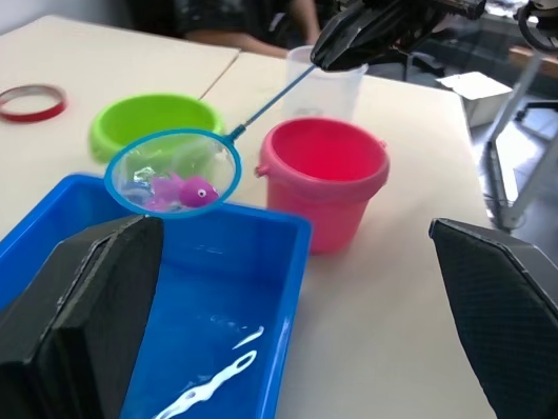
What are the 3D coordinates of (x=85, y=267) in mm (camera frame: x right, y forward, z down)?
(-31, 66, 9)

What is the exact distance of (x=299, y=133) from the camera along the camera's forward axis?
15.56 inches

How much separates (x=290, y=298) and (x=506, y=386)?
185 millimetres

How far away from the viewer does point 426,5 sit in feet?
0.882

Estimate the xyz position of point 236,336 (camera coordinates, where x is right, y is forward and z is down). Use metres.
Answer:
(-0.031, 0.300, 0.092)

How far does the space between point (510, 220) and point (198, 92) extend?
1.235 meters

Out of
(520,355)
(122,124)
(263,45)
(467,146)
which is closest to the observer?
(520,355)

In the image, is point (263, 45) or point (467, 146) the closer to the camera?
point (467, 146)

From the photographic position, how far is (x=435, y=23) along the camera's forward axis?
0.280m

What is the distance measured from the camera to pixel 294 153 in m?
0.399

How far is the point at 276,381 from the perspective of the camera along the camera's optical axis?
212mm

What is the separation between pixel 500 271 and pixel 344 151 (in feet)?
1.107

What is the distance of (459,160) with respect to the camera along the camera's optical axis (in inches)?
21.54

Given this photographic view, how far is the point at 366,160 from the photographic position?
382 mm

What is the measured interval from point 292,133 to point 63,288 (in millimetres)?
341

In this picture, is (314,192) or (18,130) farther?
(18,130)

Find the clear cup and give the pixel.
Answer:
[325, 78]

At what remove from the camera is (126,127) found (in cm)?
41.8
